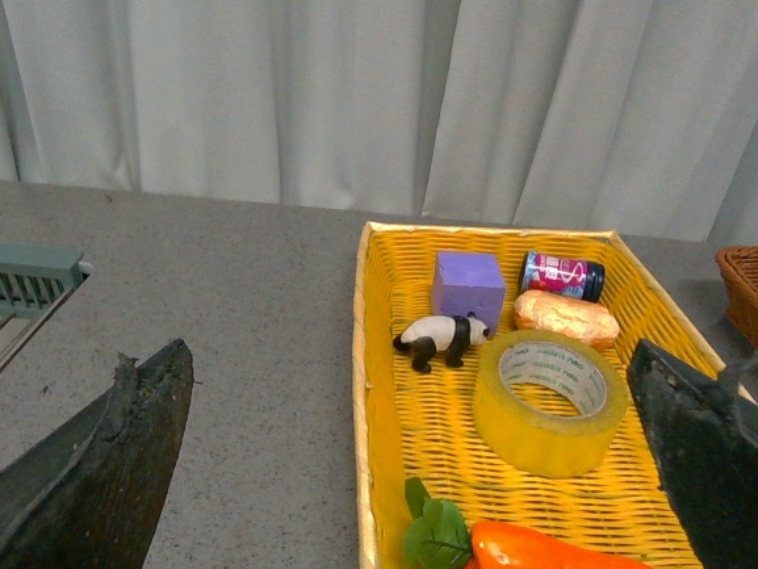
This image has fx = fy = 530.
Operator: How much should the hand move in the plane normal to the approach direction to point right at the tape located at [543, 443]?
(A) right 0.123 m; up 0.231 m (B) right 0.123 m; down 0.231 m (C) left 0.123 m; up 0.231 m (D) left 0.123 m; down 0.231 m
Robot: B
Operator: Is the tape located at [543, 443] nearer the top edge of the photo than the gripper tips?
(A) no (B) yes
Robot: A
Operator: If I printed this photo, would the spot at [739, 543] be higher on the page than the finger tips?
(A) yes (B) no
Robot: B
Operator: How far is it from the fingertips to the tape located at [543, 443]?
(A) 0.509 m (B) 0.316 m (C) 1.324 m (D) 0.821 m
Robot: B
